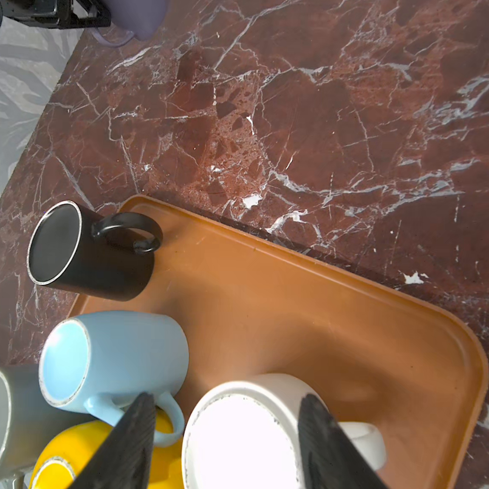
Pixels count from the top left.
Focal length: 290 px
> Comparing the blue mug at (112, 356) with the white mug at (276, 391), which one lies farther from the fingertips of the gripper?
the blue mug
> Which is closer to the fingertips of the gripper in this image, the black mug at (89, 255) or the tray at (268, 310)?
the tray
